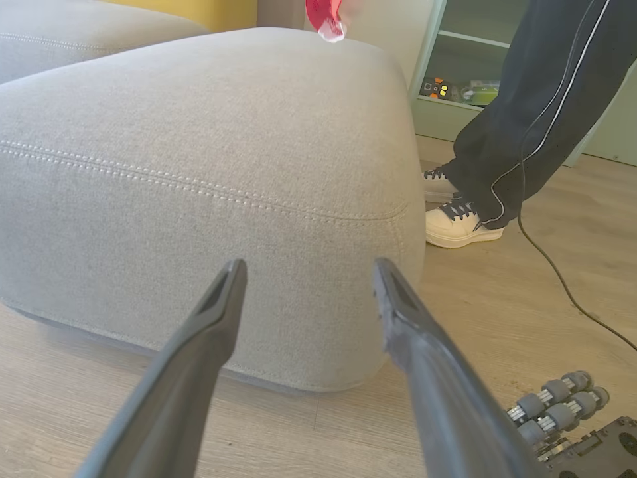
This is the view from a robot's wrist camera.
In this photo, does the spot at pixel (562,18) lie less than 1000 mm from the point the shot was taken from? Yes.
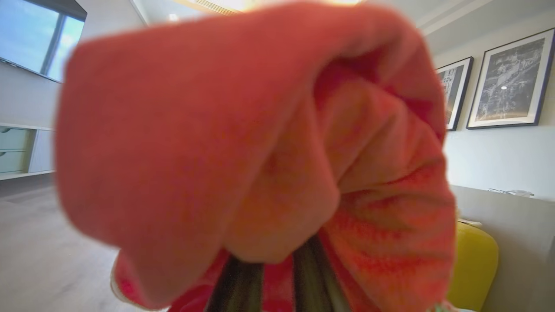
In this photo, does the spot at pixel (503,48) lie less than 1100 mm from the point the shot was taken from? No.
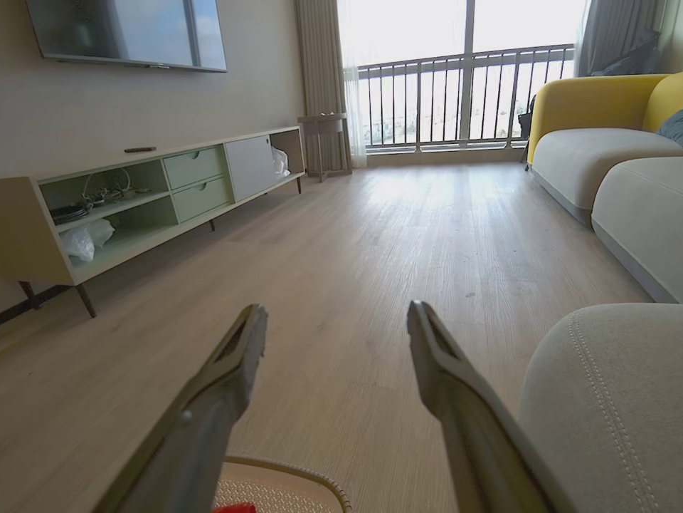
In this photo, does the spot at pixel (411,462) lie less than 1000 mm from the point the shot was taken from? Yes.
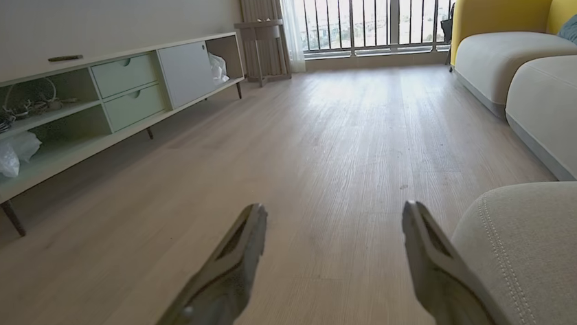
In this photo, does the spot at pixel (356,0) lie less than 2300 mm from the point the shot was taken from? No.
